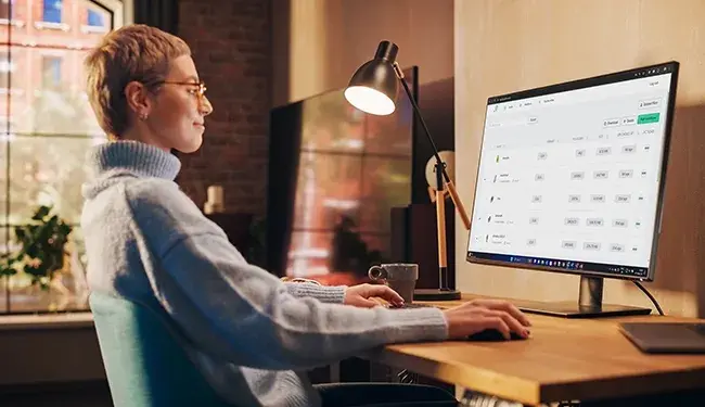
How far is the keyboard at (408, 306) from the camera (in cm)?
183.9
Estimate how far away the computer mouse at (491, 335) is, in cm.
148.6
